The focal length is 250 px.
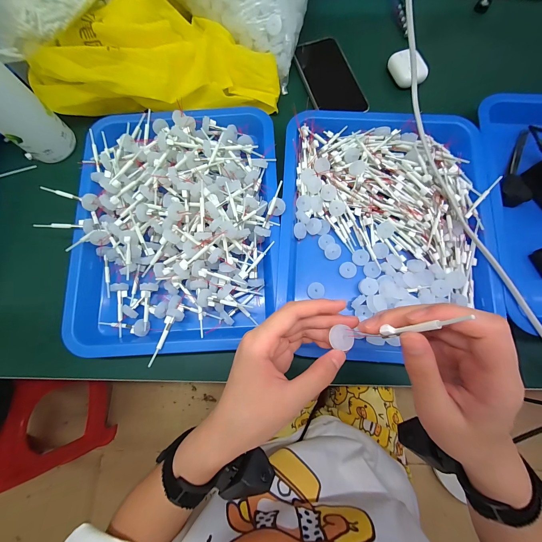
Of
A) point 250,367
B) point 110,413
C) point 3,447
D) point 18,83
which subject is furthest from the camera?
point 110,413

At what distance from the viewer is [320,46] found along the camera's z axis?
495mm

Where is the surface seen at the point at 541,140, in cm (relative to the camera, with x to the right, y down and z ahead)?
(36.4, -17.5, 33.6)

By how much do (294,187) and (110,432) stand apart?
114.9 cm

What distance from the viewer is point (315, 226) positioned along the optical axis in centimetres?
33.0

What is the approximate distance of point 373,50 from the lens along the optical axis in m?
0.398

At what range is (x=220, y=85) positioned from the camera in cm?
36.9

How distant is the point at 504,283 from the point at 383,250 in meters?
0.135

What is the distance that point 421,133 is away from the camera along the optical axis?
12.70 inches

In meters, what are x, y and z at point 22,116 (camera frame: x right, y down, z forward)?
(-0.316, -0.196, 0.318)

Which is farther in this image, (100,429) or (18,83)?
(100,429)

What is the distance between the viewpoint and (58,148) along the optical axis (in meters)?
0.368

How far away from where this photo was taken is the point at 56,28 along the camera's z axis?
30.1 centimetres

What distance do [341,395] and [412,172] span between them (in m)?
0.415

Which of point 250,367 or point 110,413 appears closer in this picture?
point 250,367

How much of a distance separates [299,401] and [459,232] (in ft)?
0.936

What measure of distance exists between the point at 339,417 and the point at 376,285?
30.6 cm

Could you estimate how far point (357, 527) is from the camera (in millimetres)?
273

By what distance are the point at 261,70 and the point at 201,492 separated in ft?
1.641

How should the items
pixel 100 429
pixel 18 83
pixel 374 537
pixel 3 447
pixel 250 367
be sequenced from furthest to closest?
pixel 100 429
pixel 3 447
pixel 18 83
pixel 374 537
pixel 250 367

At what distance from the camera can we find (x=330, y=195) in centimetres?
33.9

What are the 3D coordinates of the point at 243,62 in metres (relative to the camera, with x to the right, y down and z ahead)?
(-0.039, -0.296, 0.355)

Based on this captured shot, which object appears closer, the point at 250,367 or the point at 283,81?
the point at 250,367
